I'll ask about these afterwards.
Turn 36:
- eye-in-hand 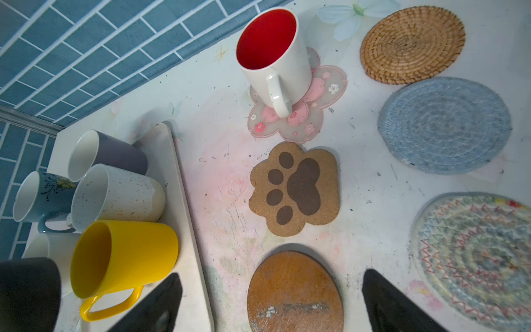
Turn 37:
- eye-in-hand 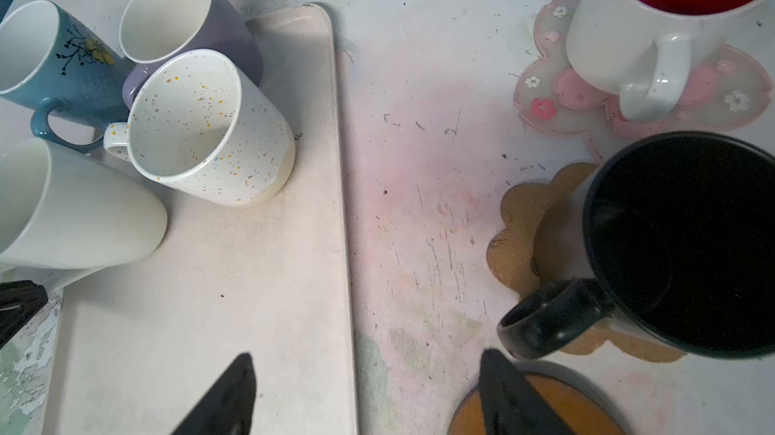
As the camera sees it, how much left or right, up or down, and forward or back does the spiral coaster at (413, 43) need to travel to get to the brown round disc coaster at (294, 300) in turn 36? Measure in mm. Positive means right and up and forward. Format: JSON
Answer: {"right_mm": -155, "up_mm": -285, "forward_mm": -27}
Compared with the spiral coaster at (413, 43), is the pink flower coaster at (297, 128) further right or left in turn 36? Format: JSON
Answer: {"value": "left"}
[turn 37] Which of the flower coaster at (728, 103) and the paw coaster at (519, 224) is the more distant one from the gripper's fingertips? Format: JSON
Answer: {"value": "flower coaster"}
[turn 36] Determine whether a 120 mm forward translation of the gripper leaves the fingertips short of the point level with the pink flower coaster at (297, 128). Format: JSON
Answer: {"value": true}
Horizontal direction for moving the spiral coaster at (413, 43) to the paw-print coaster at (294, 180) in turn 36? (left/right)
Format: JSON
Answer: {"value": "left"}
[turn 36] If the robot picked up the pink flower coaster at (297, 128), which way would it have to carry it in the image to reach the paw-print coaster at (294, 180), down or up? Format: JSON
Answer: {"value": "down"}
